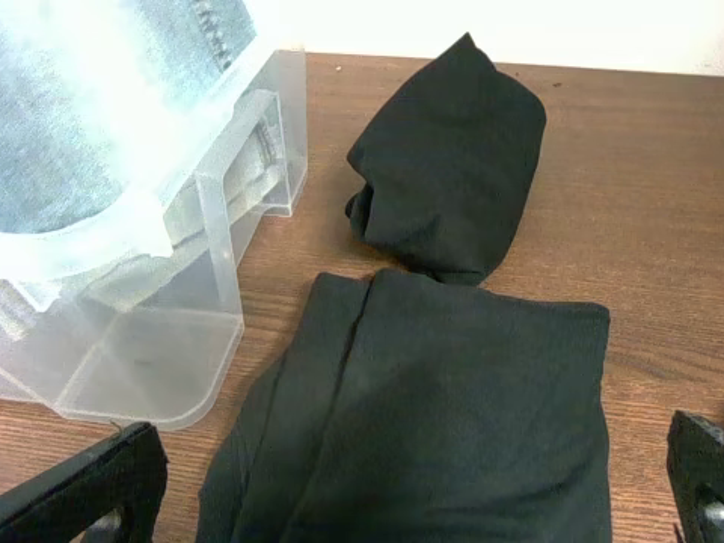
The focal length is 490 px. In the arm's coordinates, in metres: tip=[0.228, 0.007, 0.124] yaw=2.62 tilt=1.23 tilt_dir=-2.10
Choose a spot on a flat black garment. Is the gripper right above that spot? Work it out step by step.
Flat black garment: at (445, 409)
Where the gripper would land: below the image
Gap right in the image ≈ 0.025 m
Gap up in the image ≈ 0.075 m
Image right, in the arm's axes = (cos(yaw), sin(yaw)) = (cos(2.62), sin(2.62)) = (-0.867, 0.498)
Image up, in the arm's axes = (-sin(yaw), cos(yaw)) = (-0.498, -0.867)
Move = gap right * image right + gap up * image up = 0.025 * (-0.867, 0.498) + 0.075 * (-0.498, -0.867) = (-0.059, -0.053) m
New position = tip + move = (0.228, 0.007) + (-0.059, -0.053) = (0.169, -0.046) m
Length of the move = sqrt((-0.059)^2 + (-0.053)^2) = 0.079 m
Lined up (within 0.02 m)? 0.079 >= 0.02, so no
